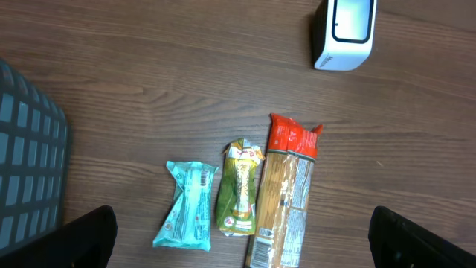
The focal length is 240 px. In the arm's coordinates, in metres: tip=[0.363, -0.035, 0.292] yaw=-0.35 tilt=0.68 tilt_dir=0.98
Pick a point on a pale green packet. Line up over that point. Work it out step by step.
Pale green packet: pixel (184, 233)
Where the gripper would land: (203, 194)
Gap right in the image ≈ -0.026 m
Gap up in the image ≈ -0.054 m
Image right, in the arm's axes = (cos(yaw), sin(yaw)) = (cos(-0.35), sin(-0.35)) = (0.939, -0.343)
Image up, in the arm's axes = (-sin(yaw), cos(yaw)) = (0.343, 0.939)
Move = gap right × image right + gap up × image up = -0.026 × (0.939, -0.343) + (-0.054) × (0.343, 0.939) = (-0.043, -0.042) m
New position = tip + move = (0.363, -0.035) + (-0.043, -0.042) = (0.320, -0.077) m
Length of the move = √((-0.043)² + (-0.042)²) = 0.060 m
Lined up to begin with (within 0.02 m)? 0.060 ≥ 0.02, so no
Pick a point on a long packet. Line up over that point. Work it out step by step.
Long packet: pixel (275, 248)
Where the gripper would land: (203, 194)
Gap right in the image ≈ 0.106 m
Gap up in the image ≈ -0.076 m
Image right, in the arm's axes = (cos(yaw), sin(yaw)) = (cos(-0.35), sin(-0.35)) = (0.939, -0.343)
Image up, in the arm's axes = (-sin(yaw), cos(yaw)) = (0.343, 0.939)
Move = gap right × image right + gap up × image up = 0.106 × (0.939, -0.343) + (-0.076) × (0.343, 0.939) = (0.073, -0.108) m
New position = tip + move = (0.363, -0.035) + (0.073, -0.108) = (0.436, -0.143) m
Length of the move = √(0.073² + (-0.108)²) = 0.130 m
Lined up to begin with (within 0.02 m)? 0.130 ≥ 0.02, so no
